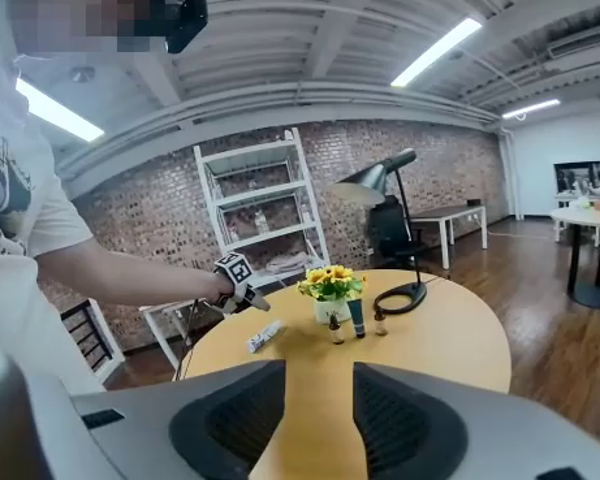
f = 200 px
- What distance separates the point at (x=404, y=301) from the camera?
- 569 millimetres.
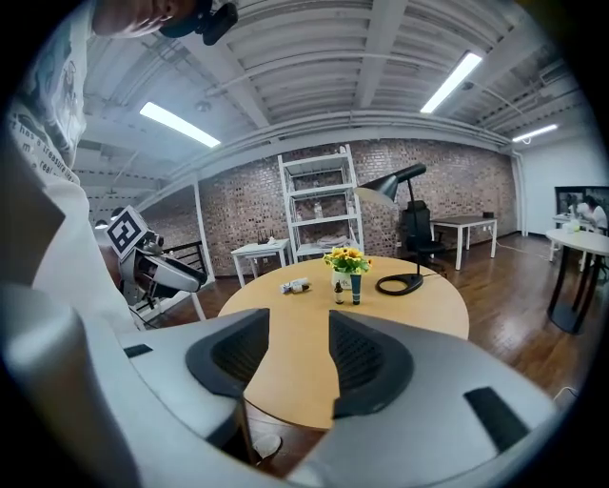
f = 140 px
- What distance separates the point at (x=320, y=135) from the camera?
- 2323 millimetres.
